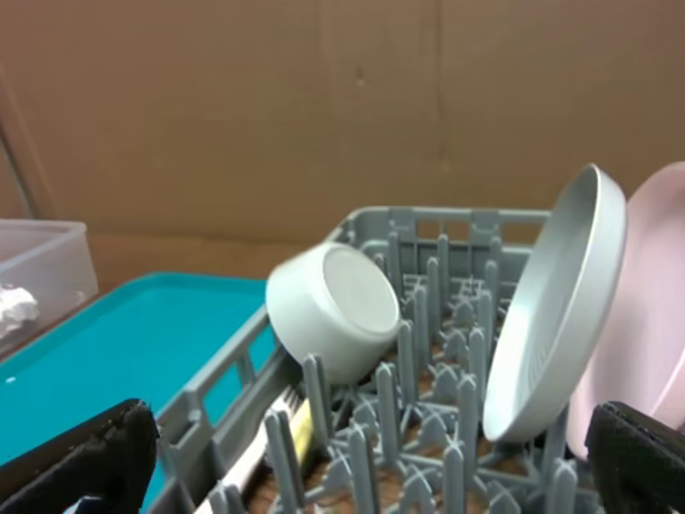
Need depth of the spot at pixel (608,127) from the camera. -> The camera is 19.9 inches from the spot at pixel (608,127).
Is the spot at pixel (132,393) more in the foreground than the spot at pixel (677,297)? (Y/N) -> N.
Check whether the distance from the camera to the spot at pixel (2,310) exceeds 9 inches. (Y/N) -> Y.
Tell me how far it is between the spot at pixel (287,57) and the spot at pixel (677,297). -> Estimated: 21.4 inches.
